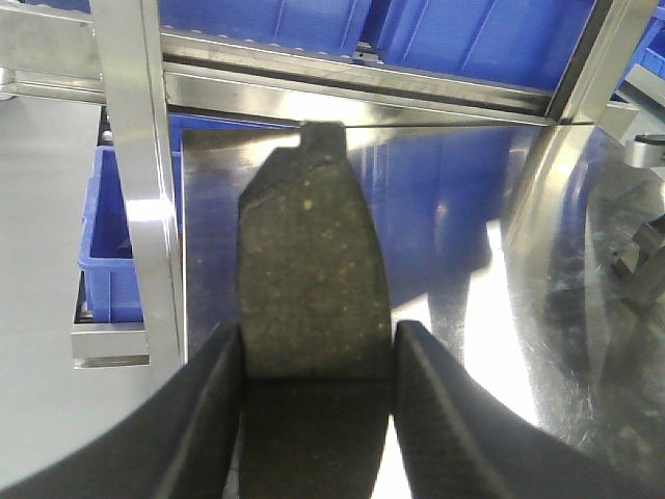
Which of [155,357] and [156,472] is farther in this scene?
[155,357]

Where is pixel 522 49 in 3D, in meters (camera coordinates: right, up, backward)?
(0.308, 0.270, -0.785)

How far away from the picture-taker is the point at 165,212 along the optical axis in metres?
0.691

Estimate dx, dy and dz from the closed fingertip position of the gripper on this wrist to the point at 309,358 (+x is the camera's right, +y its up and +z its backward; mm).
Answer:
(-2, 2, 12)

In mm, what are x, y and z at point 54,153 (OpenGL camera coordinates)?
(-992, 276, -1939)

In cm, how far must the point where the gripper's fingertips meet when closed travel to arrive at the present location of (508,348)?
35.1

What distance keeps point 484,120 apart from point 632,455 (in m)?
0.500

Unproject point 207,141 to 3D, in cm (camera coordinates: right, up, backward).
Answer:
(-13.5, 10.2, -61.8)

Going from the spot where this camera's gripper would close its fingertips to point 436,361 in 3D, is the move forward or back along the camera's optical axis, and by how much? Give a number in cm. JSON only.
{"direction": "back", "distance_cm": 2.4}

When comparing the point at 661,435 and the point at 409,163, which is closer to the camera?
the point at 661,435

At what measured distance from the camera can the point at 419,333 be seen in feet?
0.361

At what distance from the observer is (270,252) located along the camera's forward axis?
0.354 ft

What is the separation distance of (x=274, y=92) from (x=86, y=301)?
1.834 ft

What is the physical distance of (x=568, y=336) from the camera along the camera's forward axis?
0.448 meters

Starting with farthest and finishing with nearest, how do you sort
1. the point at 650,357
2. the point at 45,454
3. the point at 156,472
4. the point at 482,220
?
1. the point at 45,454
2. the point at 482,220
3. the point at 650,357
4. the point at 156,472

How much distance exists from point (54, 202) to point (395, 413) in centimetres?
185.1

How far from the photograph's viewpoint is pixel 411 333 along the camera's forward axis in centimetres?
11.0

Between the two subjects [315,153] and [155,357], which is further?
[155,357]

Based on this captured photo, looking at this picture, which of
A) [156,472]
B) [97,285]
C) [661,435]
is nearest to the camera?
[156,472]

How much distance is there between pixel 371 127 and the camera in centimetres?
70.1

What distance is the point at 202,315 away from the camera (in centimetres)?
41.5

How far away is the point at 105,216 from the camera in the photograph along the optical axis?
3.275ft

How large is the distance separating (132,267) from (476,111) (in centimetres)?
59.7

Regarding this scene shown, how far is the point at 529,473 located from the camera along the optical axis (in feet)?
0.212

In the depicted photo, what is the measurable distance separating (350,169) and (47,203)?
6.050 ft

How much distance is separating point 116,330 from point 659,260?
799 millimetres

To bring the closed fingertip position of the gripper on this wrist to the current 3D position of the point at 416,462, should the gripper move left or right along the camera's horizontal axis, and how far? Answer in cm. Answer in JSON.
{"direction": "right", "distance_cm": 1.8}
